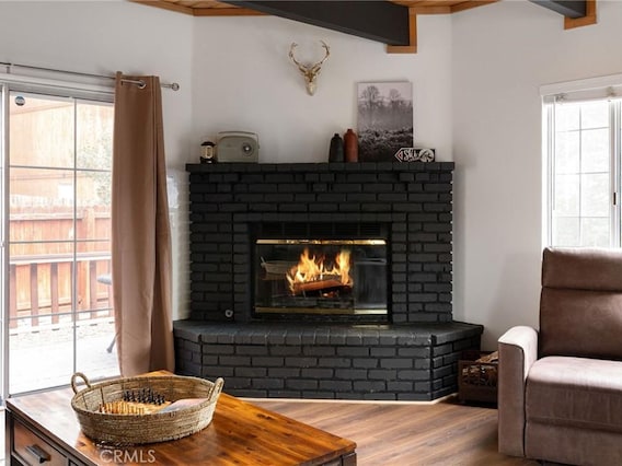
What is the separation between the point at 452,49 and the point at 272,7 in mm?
1432

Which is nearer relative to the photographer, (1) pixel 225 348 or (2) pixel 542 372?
(2) pixel 542 372

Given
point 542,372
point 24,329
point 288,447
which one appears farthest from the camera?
point 24,329

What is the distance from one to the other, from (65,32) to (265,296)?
2092 mm

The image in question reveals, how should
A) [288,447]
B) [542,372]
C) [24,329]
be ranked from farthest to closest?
[24,329] → [542,372] → [288,447]

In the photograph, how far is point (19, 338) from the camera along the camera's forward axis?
381 centimetres

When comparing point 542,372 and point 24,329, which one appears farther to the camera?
point 24,329

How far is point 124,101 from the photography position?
3971 mm

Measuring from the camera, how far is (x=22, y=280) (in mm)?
3789

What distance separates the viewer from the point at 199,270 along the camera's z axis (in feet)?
14.4

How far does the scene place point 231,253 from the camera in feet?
14.2

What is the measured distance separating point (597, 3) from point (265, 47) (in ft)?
6.82

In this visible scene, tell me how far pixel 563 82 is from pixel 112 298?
3.13 m

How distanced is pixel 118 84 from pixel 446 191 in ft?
7.23

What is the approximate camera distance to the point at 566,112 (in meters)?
3.92

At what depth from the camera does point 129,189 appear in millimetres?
3988

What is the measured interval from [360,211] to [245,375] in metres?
1.29

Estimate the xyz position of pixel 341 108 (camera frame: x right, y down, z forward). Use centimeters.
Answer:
(20, -85, 432)

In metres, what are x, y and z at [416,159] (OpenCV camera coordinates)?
(0.70, -0.49, 4.18)

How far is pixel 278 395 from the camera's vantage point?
3907 millimetres

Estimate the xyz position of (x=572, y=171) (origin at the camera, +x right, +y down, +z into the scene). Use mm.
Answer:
(1609, -381, 3912)

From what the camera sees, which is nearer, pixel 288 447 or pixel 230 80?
pixel 288 447

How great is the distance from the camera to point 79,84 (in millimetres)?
3898
